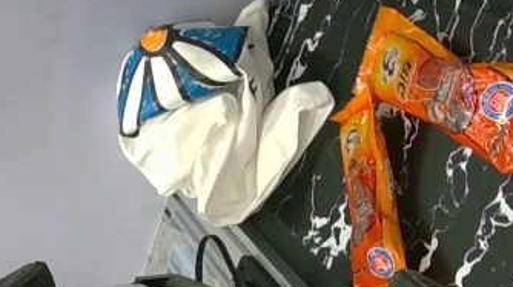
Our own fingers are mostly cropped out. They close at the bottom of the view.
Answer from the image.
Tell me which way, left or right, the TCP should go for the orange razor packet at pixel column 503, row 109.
Right

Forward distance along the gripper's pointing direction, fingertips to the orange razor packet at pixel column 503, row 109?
~21.2 cm

